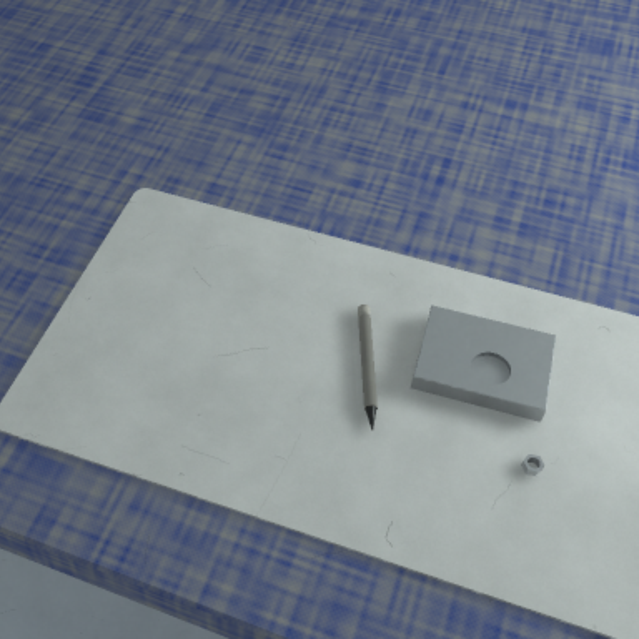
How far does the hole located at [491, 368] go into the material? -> 0.003 m
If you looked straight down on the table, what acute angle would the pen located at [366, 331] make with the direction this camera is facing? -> 6 deg
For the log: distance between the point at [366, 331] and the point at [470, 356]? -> 0.059 m
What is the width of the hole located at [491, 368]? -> 0.022 m
